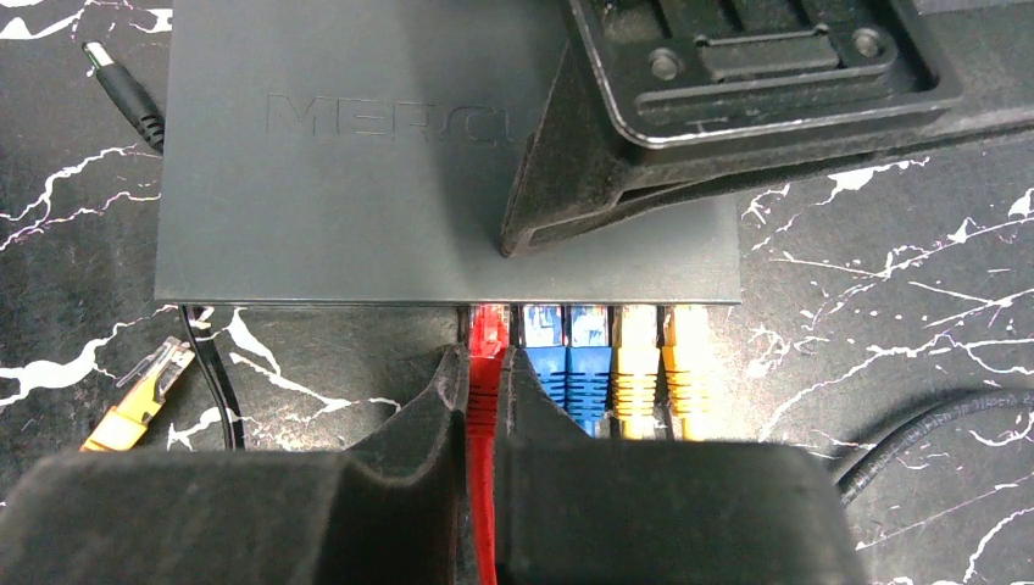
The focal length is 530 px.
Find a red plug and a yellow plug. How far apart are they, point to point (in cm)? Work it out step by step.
Red plug: at (489, 329), depth ≈ 14.7 cm
Yellow plug: at (637, 354), depth ≈ 15.7 cm
Difference across the image ≈ 4.4 cm
Depth difference = 15.7 - 14.7 = 1.0 cm
Straight-line distance = sqrt(difference across the image^2 + depth difference^2) = sqrt(4.4^2 + 1.0^2) = 4.5 cm
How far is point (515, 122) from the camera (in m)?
0.150
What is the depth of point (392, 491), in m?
0.043
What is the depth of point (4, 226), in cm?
14.7
